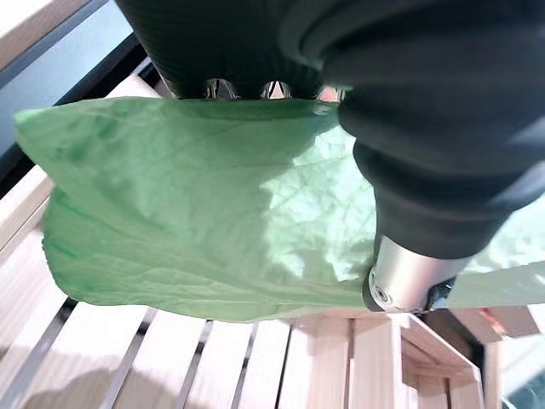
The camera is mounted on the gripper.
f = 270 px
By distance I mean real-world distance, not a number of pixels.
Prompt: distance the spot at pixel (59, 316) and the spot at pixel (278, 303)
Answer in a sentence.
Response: It comes to 24.1 centimeters.

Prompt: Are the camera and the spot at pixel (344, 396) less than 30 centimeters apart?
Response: no

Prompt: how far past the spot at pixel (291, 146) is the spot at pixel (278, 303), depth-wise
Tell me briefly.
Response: About 3.3 centimeters.

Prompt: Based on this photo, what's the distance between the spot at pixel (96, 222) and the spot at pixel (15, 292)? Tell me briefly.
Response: Approximately 21.2 centimeters.

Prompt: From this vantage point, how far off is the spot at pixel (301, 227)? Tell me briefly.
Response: Looks like 11.1 centimeters.

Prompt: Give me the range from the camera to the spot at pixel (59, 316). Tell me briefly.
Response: Estimated at 25.0 centimeters.

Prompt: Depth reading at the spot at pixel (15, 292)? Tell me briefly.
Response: Somewhere near 23.1 centimeters.

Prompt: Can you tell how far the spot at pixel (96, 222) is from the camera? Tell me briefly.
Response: Roughly 10.4 centimeters from the viewpoint.

